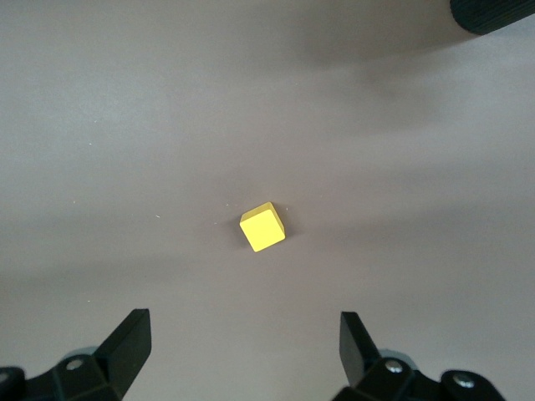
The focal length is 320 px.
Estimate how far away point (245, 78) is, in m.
0.46
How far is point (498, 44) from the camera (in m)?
0.44
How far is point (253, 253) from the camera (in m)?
0.52
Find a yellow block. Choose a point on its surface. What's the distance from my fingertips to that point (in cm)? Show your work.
Where the fingertips would meet: pixel (248, 319), depth ≈ 16.4 cm
Yellow block: pixel (262, 227), depth ≈ 45.4 cm
Forward = object depth − fingertip depth = 45.4 − 16.4 = 29.0 cm
Right of the fingertips ≈ 0.2 cm
Down from the fingertips ≈ -2.4 cm
Straight-line distance = √(forward² + right² + down²) = √(29.0² + 0.2² + (-2.4)²) = 29.1 cm
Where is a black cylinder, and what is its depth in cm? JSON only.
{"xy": [480, 17], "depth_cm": 39.8}
